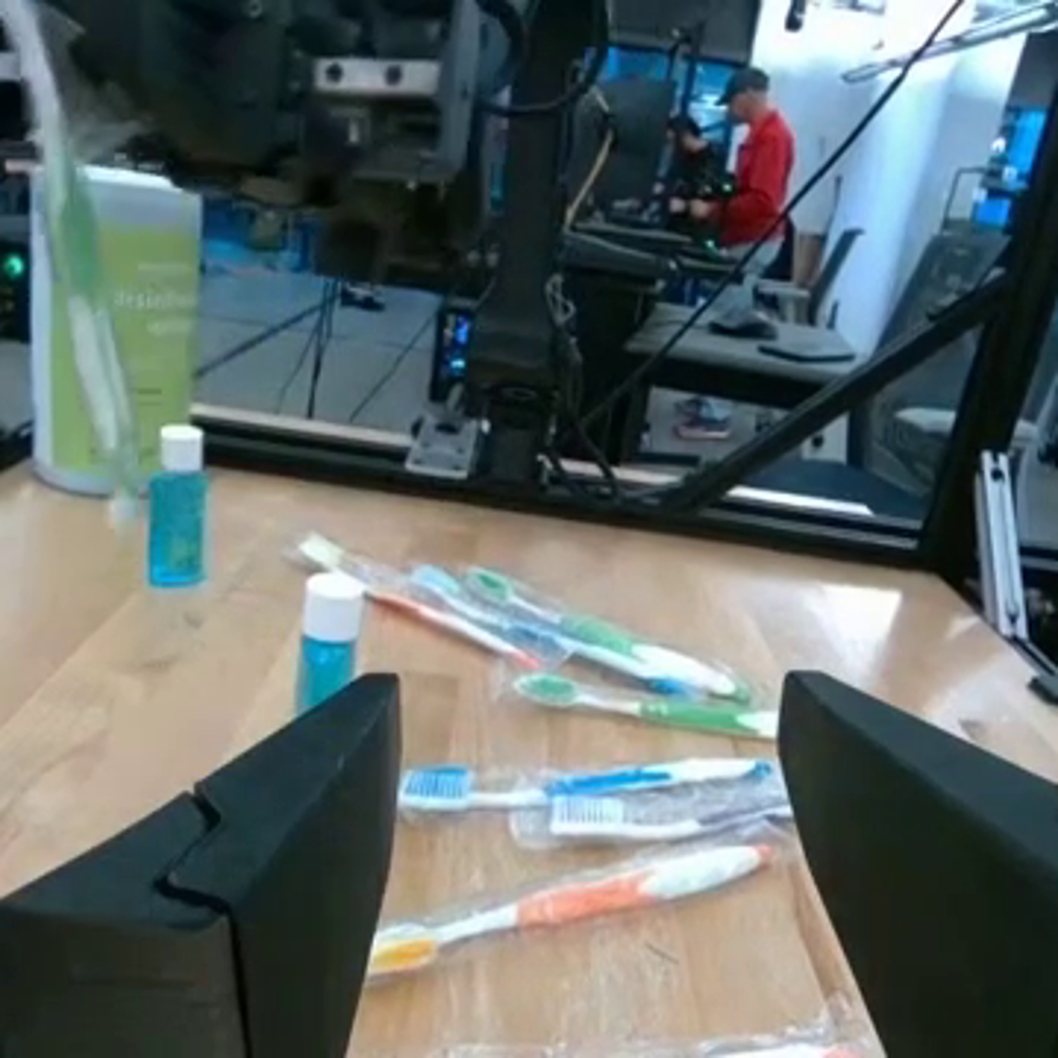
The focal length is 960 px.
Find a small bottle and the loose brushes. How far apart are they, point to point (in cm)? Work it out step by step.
Small bottle: at (174, 509), depth: about 53.1 cm
Loose brushes: at (580, 794), depth: about 40.6 cm
Difference in the image plane: about 24.9 cm
Depth difference = 53.1 - 40.6 = 12.5 cm
Distance = sqrt(difference in the image plane^2 + depth difference^2) = sqrt(24.9^2 + 12.5^2) = 27.9 cm
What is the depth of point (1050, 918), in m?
0.061
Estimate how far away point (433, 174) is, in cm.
29.8
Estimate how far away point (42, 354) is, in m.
0.628
